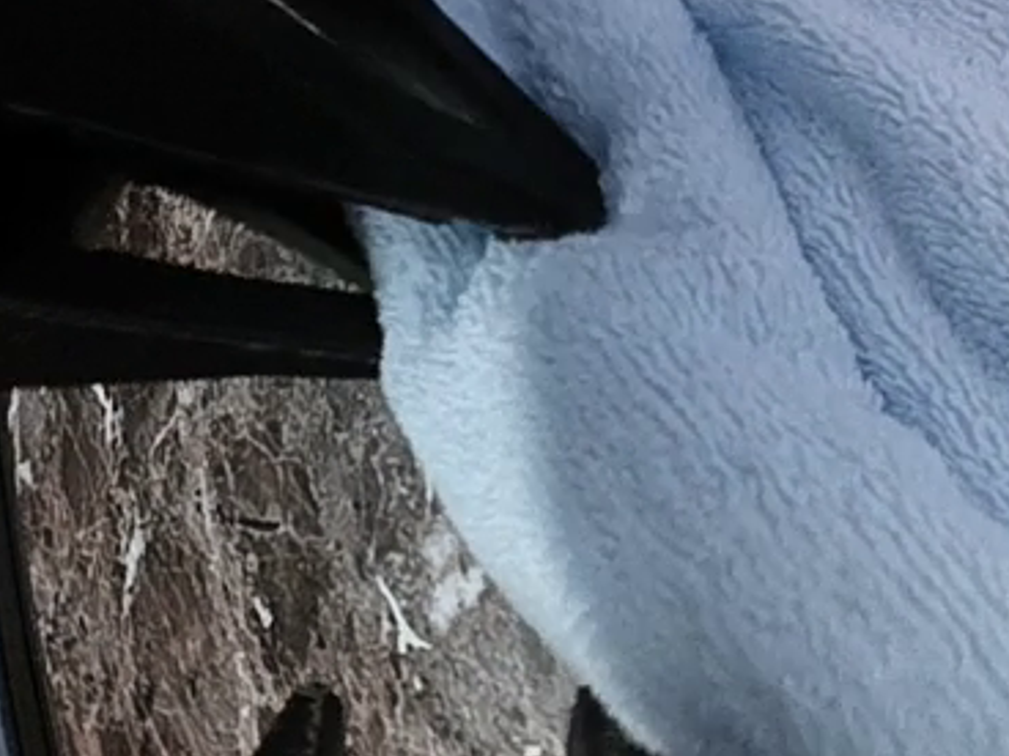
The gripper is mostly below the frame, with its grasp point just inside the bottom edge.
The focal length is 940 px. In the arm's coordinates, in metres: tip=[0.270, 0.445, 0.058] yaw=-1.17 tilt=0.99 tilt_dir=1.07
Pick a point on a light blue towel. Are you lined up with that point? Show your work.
Light blue towel: pixel (908, 464)
Spot straight below the gripper: (674, 664)
Offset right in the picture ≈ 0.044 m
Offset up in the picture ≈ 0.027 m
Picture right, in the arm's axes = (cos(yaw), sin(yaw)) = (cos(-1.17), sin(-1.17)) = (0.390, -0.921)
Picture up, in the arm's axes = (-sin(yaw), cos(yaw)) = (0.921, 0.390)
Move = offset right * picture right + offset up * picture up = 0.044 * (0.390, -0.921) + 0.027 * (0.921, 0.390) = (0.042, -0.030) m
Target = tip + move = (0.270, 0.445) + (0.042, -0.030) = (0.312, 0.415) m
Length of the move = sqrt(0.042^2 + (-0.030)^2) = 0.052 m
Lined up (within 0.02 m)? 0.052 >= 0.02, so no
